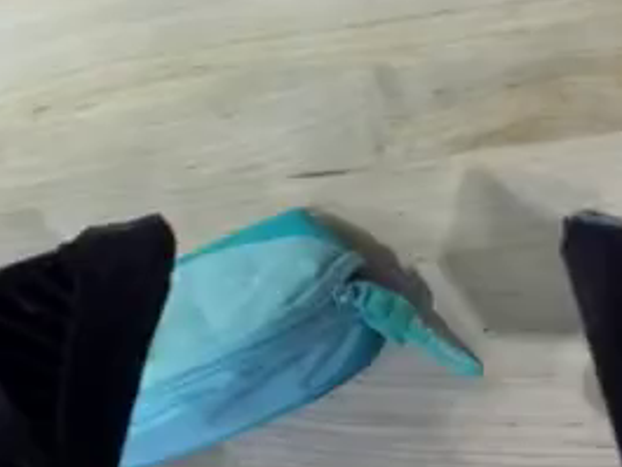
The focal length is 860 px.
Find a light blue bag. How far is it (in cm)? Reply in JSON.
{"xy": [275, 325], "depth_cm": 34.2}
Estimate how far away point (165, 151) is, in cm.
43.4
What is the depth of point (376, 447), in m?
0.380
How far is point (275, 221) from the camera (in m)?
0.384
